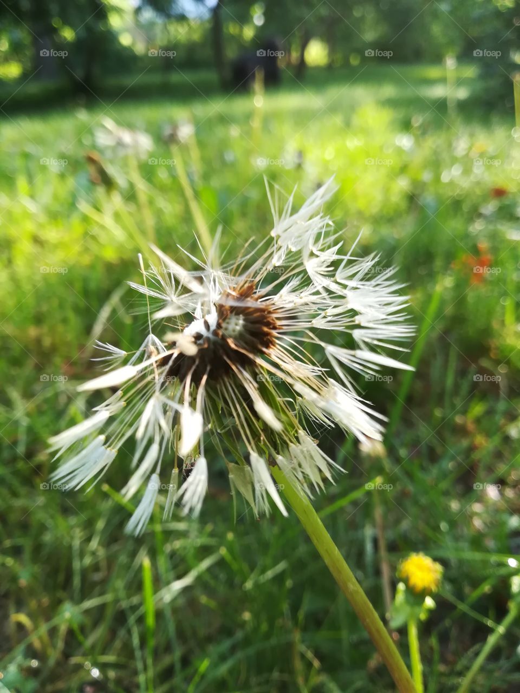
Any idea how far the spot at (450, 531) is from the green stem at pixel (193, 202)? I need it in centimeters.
17 cm
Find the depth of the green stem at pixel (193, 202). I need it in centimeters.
34 cm
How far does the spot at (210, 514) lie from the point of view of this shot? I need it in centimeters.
28 cm
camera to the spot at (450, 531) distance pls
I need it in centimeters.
26 cm
